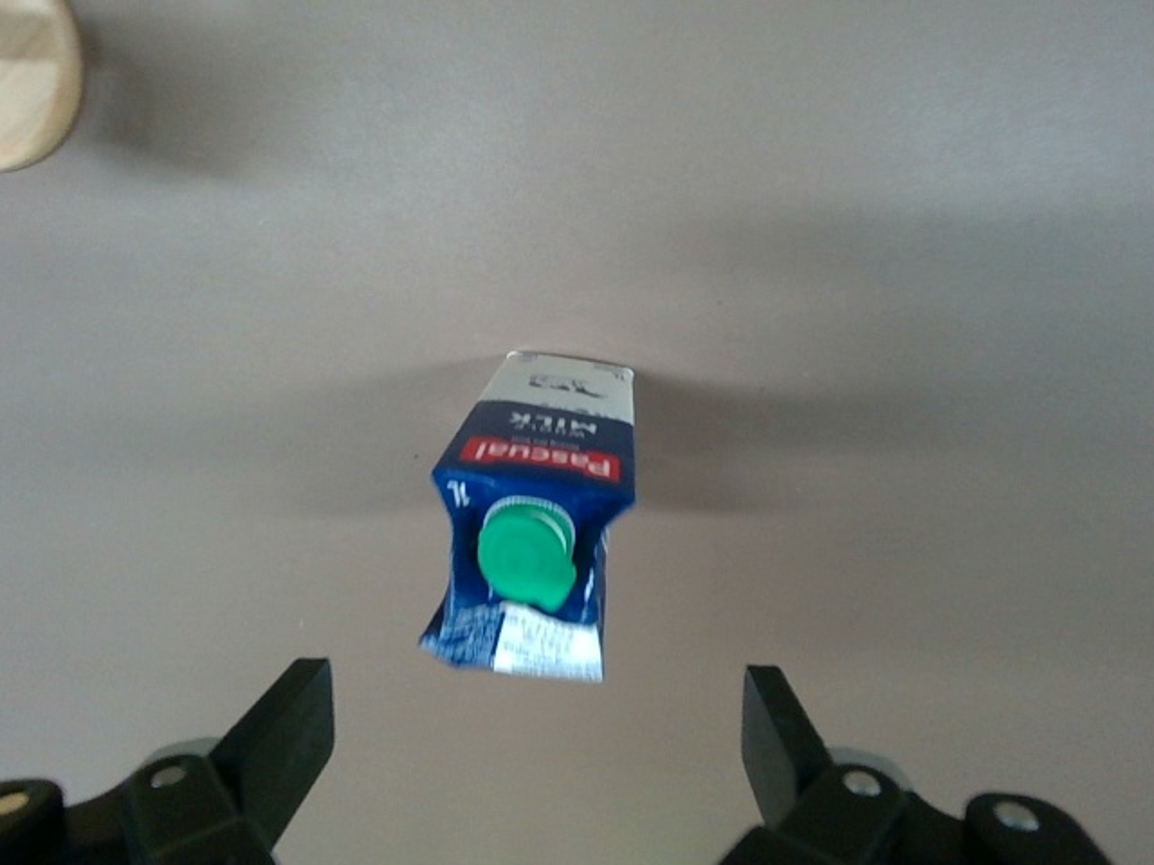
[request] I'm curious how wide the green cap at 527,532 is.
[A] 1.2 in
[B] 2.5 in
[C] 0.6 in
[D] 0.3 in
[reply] A
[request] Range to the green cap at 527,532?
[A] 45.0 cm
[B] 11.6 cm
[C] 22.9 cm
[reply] C
